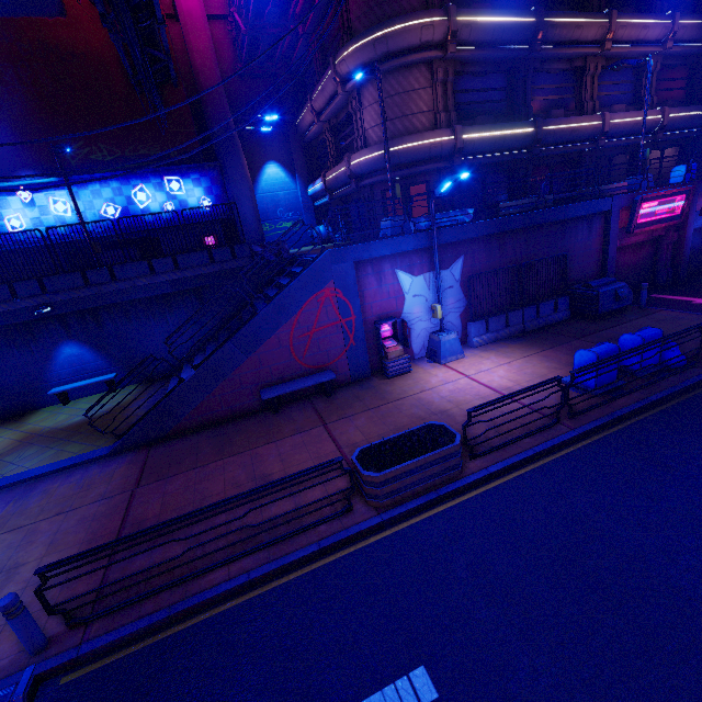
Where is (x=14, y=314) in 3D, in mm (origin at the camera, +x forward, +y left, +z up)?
(13898, 13312, 1455)

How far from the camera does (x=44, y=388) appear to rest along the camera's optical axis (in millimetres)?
14930

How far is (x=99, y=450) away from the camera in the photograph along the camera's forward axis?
10672mm

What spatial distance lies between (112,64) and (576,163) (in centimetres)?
2677

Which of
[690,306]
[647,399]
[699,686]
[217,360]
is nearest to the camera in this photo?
[699,686]

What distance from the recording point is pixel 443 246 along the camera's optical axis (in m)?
12.9

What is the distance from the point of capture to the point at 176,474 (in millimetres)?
9055

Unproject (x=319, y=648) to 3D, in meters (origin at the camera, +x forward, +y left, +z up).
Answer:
(4.89, 0.44, -4.15)

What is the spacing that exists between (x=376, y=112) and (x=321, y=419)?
16500 mm

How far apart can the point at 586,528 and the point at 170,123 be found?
25462 mm

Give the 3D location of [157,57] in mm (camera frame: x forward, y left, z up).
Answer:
(16703, 9213, 13963)

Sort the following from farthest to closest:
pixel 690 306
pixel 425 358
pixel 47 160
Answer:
pixel 47 160 → pixel 690 306 → pixel 425 358

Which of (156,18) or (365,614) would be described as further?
(156,18)

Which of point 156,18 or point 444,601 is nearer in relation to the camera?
point 444,601

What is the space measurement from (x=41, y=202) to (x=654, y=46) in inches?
1387

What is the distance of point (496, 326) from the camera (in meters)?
14.1

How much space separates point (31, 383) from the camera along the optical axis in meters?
14.7

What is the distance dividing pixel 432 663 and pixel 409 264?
428 inches

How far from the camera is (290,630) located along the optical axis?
5188mm

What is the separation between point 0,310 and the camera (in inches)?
541

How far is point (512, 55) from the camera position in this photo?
1775 cm

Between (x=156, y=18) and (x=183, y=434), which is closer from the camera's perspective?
(x=183, y=434)

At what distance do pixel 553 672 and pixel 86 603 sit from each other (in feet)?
22.1
